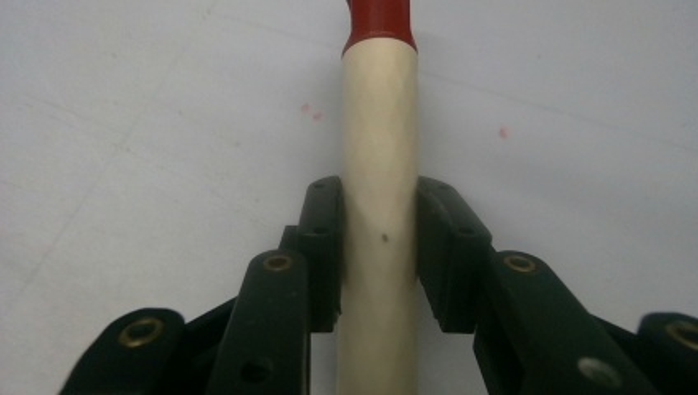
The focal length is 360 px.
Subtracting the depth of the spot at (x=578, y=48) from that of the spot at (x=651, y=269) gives -1.4 inches.
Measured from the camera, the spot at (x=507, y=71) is 6.1 inches away.
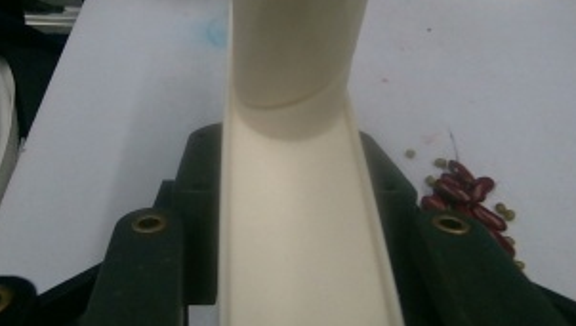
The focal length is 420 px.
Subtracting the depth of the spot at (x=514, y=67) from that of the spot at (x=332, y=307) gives -7.4 inches.
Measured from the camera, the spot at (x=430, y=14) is 11.1 inches away.
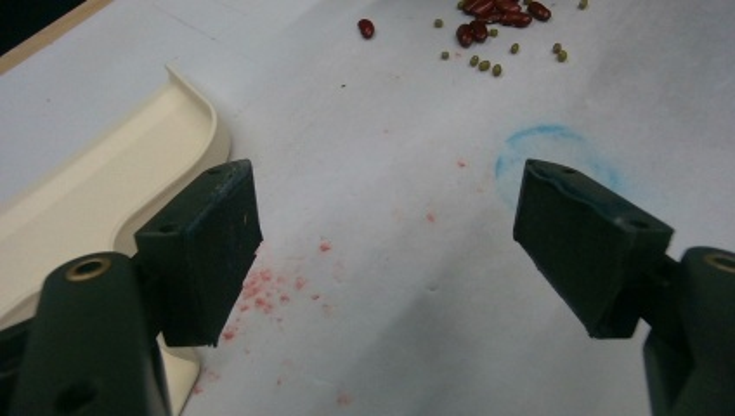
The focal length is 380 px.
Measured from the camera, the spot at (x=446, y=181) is 6.4 inches away.
